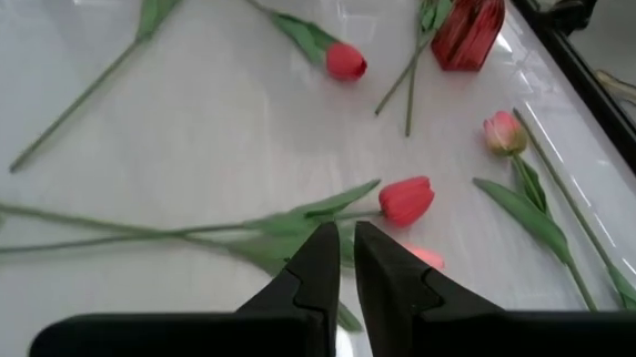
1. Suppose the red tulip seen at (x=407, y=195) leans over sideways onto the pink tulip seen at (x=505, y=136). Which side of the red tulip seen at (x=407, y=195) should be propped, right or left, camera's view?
Right
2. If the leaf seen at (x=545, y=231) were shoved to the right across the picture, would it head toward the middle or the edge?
The edge
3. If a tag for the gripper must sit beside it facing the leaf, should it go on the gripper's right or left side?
Right
